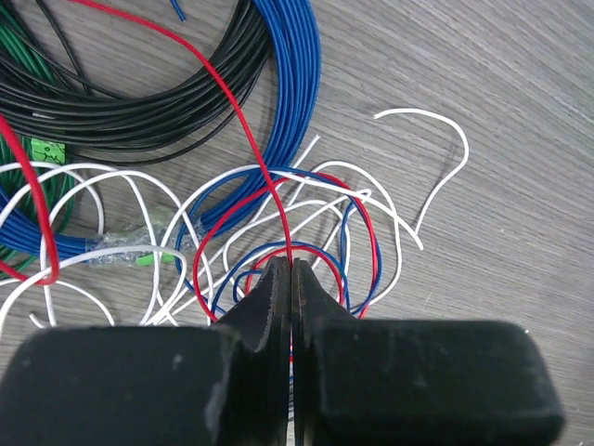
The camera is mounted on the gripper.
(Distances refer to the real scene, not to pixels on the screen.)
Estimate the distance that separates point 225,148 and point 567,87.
19.4 cm
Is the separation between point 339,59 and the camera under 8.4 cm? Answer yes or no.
No
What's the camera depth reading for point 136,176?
15.5 cm
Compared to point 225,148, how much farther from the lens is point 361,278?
4.5 cm
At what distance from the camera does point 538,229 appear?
23.4 cm
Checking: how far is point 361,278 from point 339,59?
11.5 cm
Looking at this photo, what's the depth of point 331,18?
15.7 cm
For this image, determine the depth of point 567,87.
20.4 cm
